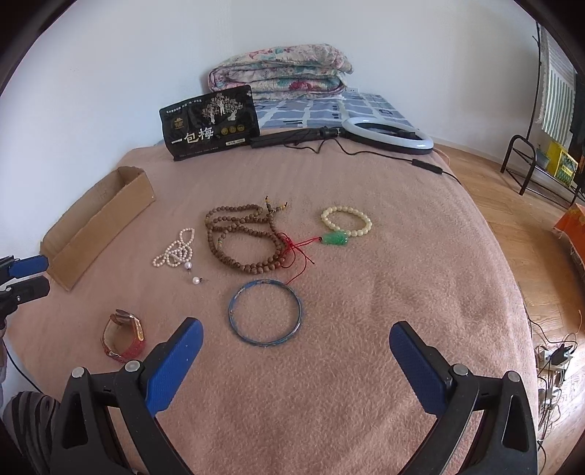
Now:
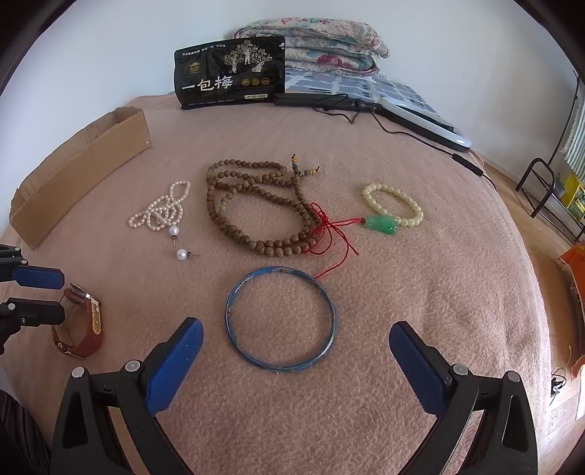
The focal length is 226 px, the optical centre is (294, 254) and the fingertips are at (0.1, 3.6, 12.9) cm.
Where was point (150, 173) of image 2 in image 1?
[161, 223]
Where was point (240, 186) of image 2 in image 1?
[230, 228]
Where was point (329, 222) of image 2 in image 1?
[294, 244]
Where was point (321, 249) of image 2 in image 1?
[289, 263]
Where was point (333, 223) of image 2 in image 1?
[297, 244]
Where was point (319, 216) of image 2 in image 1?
[286, 241]
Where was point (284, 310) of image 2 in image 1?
[267, 307]
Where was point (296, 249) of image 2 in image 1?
[271, 266]
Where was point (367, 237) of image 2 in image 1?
[323, 250]
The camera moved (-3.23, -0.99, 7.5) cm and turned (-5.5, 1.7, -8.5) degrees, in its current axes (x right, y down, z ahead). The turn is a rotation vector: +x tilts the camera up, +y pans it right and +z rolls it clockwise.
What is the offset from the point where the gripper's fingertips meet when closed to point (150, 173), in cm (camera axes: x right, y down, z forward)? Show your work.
In image 1: (161, 223)
Lens distortion: too large to triangulate
Estimated depth ≈ 22.5 cm
Right of the camera ≈ -17.7 cm
Down from the camera ≈ -10.0 cm
From the fingertips = (right, down, depth) − fingertips = (-17.7, -10.0, 22.5) − (0.1, 3.6, 12.9) = (-17.8, -13.6, 9.6) cm
Would the fingertips close on that exact spot? no
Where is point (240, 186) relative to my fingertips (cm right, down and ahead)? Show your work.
In image 1: (230, 228)
Lens distortion: small
With the camera's turn undone = (230, 228) rotated by (5.5, -1.7, 8.5) degrees = (228, 195)
Parallax in x = 228 − 240 = -12 px
Pixels from centre = 228 − 294 = -66 px
Depth = (focal length × move right − pixels from centre × move ahead) ÷ parallax = (226 × (-3.23) − (-66) × 7.5) ÷ (-12) = (-729.98 − (-495)) ÷ (-12) = -234.98 ÷ (-12) = 19.6 cm
Right of the camera ≈ -4.9 cm
Down from the camera ≈ -6.1 cm
From the fingertips = (right, down, depth) − fingertips = (-4.9, -6.1, 19.6) − (0.1, 3.6, 12.9) = (-5.0, -9.7, 6.7) cm
Would the fingertips close on that exact spot? no
